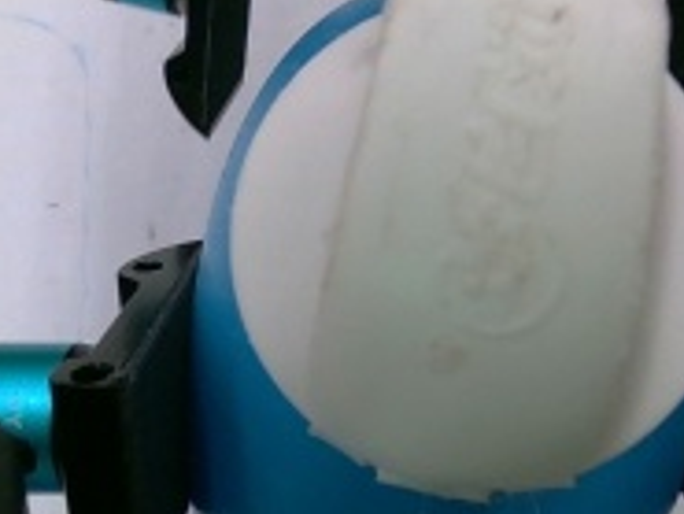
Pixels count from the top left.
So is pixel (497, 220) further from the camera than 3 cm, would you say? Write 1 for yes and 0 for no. 1
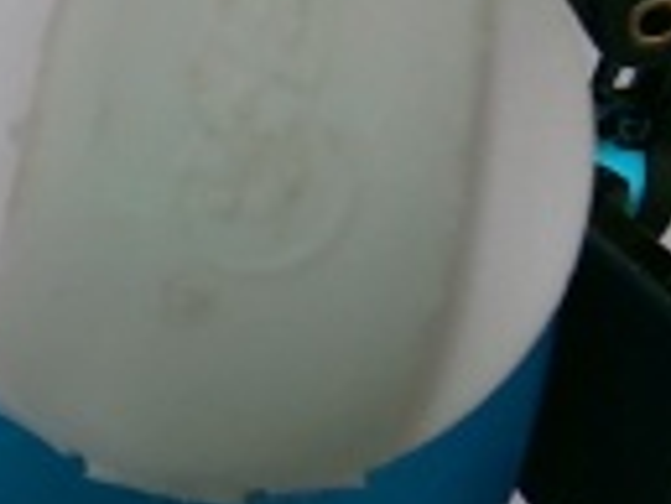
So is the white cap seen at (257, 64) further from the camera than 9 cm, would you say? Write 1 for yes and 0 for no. 0
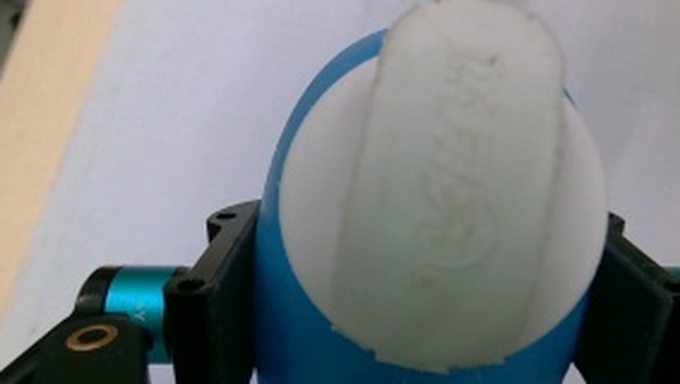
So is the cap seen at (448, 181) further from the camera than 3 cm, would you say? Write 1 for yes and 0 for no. 1
